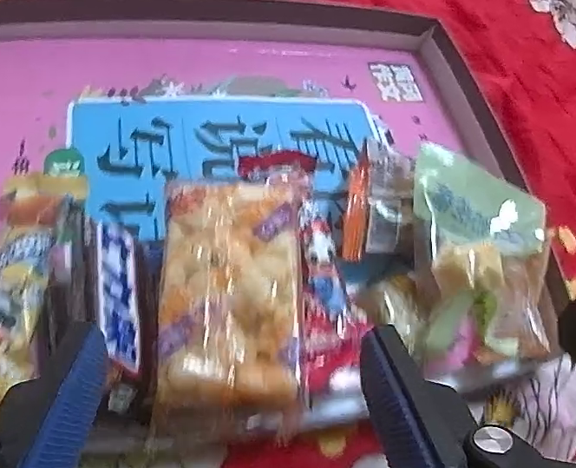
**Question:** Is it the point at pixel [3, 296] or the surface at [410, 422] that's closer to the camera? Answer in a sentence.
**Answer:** Of the point at pixel [3, 296] and the surface at [410, 422], the camera is closer to the surface at [410, 422].

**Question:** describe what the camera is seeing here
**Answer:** An open box with a pink and blue printed bottom holds assorted small wrapped packets, with two dark gripper fingers reaching in from the bottom of the view.

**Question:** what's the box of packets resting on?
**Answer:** a red patterned cloth

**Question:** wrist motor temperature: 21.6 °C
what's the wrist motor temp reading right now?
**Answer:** 21.6 °C

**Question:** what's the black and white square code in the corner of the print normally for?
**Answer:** It's scanned with a phone or reader to open a link or get information.

